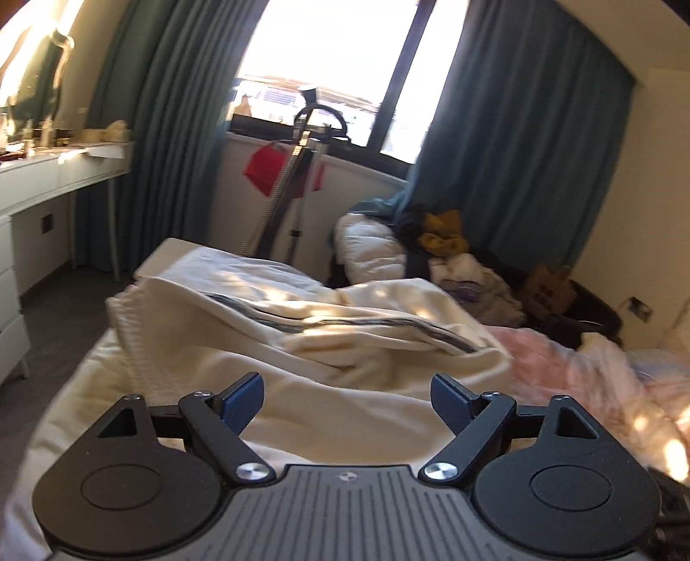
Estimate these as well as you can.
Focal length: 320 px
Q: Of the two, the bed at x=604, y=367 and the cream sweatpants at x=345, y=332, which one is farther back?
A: Of the bed at x=604, y=367 and the cream sweatpants at x=345, y=332, the one sitting further away is the bed.
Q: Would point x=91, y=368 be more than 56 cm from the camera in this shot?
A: no
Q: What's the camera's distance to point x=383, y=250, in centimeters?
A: Seen from the camera, point x=383, y=250 lies at a depth of 127.4 cm.
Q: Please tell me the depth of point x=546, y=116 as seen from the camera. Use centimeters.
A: The camera is separated from point x=546, y=116 by 140.4 cm.
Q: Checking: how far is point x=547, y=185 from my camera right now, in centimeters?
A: Seen from the camera, point x=547, y=185 lies at a depth of 162.4 cm.
